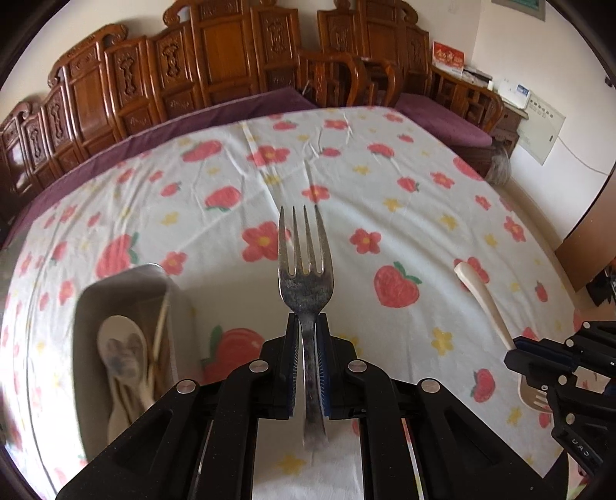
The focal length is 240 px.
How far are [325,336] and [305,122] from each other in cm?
46.3

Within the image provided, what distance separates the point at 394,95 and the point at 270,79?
61.5 centimetres

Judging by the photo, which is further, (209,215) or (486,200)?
(486,200)

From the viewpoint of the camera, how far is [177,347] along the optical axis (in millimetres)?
141

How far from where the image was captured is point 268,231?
26.1 cm

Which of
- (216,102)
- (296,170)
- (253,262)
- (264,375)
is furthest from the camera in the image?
(216,102)

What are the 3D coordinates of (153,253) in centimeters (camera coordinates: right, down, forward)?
(-18.7, -1.0, 24.4)

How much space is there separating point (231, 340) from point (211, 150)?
0.344 metres

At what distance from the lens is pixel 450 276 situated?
0.230 m

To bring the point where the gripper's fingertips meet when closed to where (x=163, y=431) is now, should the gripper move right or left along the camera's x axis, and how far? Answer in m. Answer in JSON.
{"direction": "left", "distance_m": 0.044}

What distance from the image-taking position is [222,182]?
1.032 ft

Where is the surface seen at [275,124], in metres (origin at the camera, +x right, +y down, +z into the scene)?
(-0.066, -0.281, 0.425)

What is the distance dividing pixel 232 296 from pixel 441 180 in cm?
35.8

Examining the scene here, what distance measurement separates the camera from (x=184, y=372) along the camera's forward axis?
13.8 cm

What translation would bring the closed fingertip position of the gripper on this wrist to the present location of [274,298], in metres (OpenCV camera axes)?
(-0.030, -0.001, 0.086)

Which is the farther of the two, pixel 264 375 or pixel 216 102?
pixel 216 102

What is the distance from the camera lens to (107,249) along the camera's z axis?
9.74 inches

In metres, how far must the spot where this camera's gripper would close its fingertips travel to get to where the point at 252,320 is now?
0.090

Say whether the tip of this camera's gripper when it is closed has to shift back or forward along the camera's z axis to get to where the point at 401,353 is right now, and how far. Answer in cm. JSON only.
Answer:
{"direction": "forward", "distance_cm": 5.6}

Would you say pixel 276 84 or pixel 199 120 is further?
pixel 276 84

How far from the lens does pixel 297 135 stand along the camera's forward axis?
0.393 metres

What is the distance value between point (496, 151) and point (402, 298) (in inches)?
63.28

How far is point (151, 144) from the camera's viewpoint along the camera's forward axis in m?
0.647

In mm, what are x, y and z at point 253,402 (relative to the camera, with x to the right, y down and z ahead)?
(-18, 46, 66)

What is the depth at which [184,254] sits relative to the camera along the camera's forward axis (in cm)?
24.3

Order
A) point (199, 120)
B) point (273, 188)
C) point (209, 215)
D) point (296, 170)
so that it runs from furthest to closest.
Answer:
point (199, 120)
point (296, 170)
point (273, 188)
point (209, 215)

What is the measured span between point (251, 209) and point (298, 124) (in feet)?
0.866
